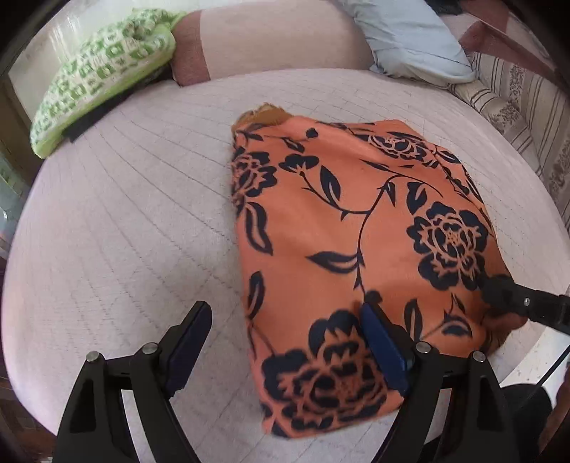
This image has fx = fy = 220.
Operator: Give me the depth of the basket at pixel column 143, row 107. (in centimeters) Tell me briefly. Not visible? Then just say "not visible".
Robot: not visible
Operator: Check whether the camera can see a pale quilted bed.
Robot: yes
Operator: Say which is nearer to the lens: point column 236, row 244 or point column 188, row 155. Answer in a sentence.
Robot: In this photo, of point column 236, row 244 and point column 188, row 155, the one closer to the camera is point column 236, row 244.
